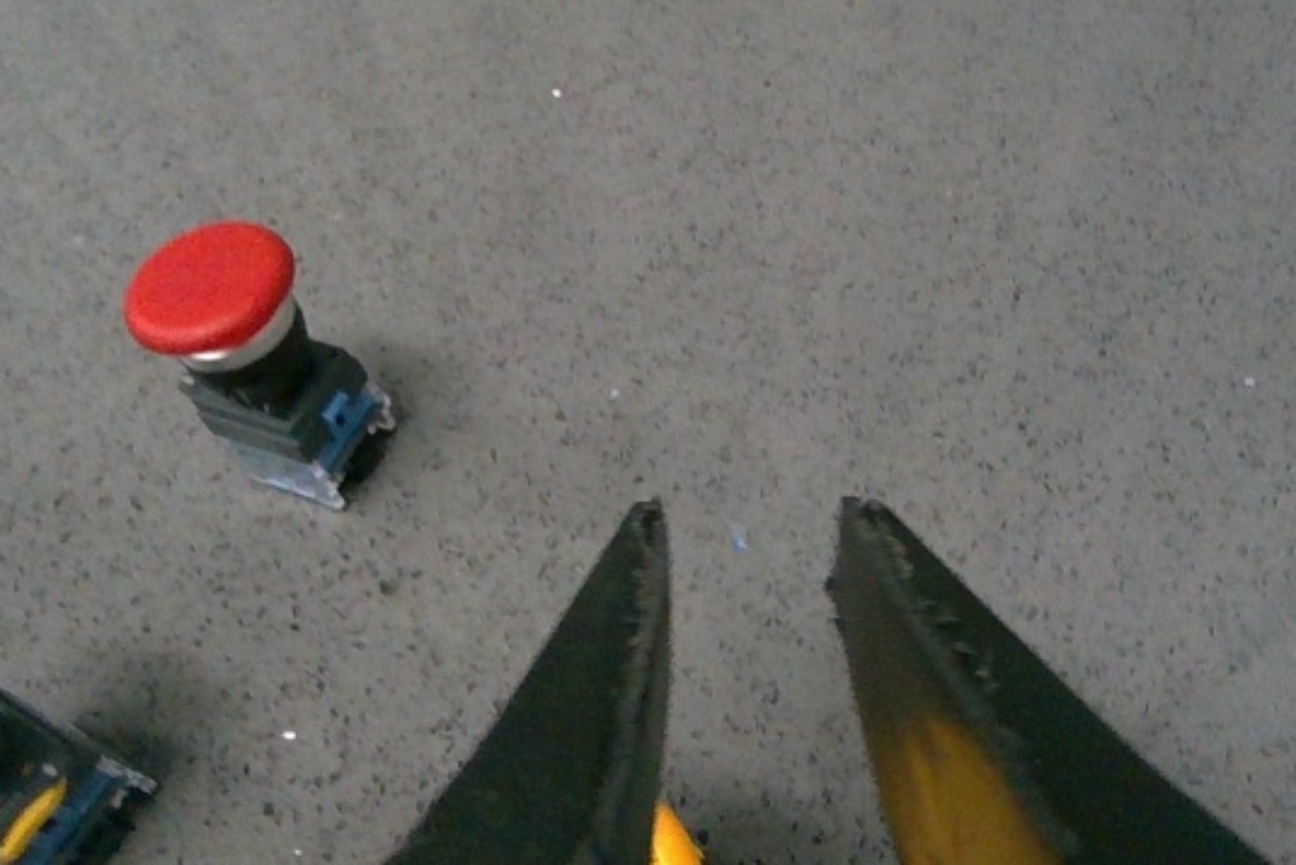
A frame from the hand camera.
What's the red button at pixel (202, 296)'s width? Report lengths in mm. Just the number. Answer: 39
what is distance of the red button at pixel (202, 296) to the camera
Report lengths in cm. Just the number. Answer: 22.0
